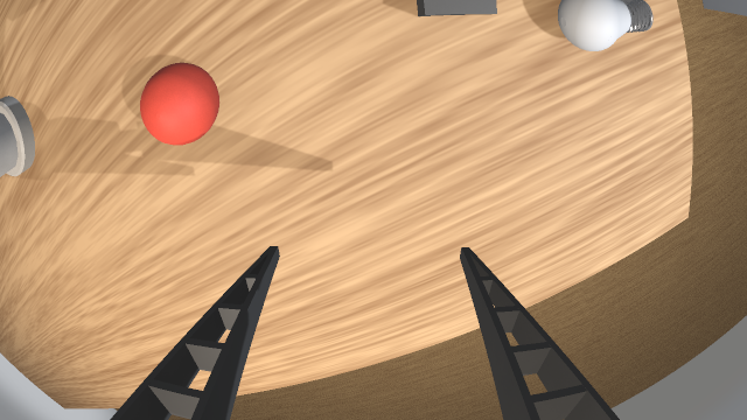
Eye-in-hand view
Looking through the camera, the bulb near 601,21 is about 152 mm away.
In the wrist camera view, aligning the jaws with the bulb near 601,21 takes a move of 144 mm to the right and 137 mm up.
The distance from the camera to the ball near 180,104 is 171 mm.
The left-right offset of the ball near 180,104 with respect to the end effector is 113 mm to the left.
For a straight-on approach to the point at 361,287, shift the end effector 10 mm to the left and 110 mm down.
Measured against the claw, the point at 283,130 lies left.
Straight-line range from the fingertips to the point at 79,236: 353 mm.
